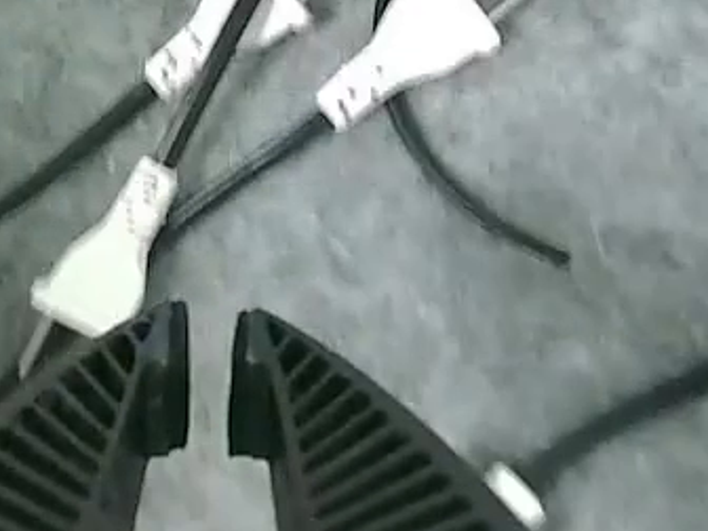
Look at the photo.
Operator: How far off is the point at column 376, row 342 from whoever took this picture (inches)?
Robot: 8.6
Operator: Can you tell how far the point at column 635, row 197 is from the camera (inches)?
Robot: 8.4
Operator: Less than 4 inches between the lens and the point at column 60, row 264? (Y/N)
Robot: N.
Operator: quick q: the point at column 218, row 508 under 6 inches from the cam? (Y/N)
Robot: N.
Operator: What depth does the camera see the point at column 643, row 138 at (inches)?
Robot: 8.5
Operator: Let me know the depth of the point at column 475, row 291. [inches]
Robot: 8.5
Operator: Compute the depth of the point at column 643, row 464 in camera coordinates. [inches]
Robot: 8.3
